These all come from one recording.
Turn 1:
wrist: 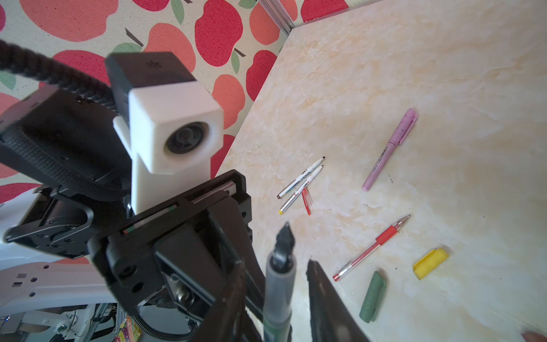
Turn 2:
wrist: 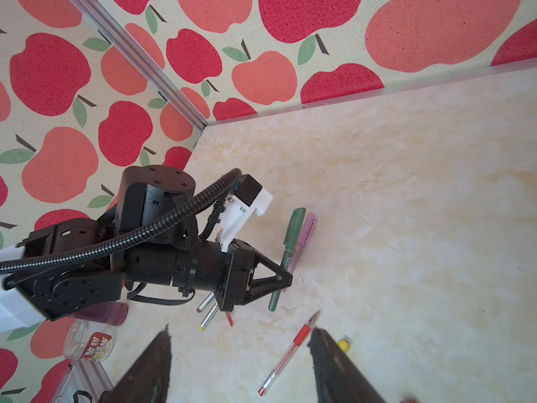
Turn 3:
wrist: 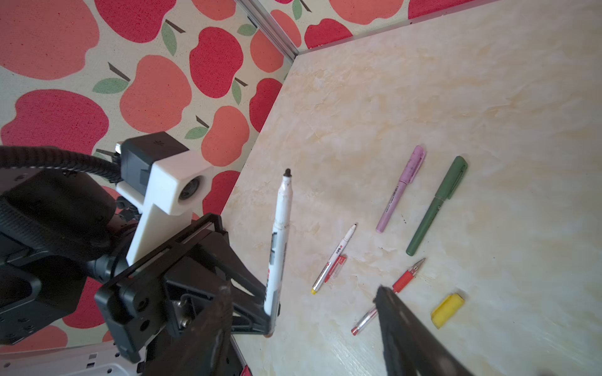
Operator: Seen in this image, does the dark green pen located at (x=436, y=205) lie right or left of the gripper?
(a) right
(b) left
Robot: a
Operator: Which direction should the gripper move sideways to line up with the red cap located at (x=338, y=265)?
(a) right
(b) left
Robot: a
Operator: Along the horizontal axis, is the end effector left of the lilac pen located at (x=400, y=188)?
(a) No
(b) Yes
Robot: b
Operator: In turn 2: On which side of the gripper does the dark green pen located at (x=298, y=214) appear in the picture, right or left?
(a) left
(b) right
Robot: b
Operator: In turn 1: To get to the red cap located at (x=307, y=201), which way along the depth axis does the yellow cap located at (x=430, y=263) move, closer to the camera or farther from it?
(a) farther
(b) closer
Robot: a
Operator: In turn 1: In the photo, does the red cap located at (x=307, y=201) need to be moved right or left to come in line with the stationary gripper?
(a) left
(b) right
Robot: a
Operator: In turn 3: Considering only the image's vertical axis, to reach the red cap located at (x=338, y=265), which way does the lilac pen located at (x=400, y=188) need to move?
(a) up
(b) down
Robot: b
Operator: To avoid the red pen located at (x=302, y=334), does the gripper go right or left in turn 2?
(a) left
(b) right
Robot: a
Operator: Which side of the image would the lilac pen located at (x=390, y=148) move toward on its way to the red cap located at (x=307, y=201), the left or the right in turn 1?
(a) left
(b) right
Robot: a
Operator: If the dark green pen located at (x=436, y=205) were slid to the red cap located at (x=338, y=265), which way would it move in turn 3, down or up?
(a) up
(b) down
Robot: b
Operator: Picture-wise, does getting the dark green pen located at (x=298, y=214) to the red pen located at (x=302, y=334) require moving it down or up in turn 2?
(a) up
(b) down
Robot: b
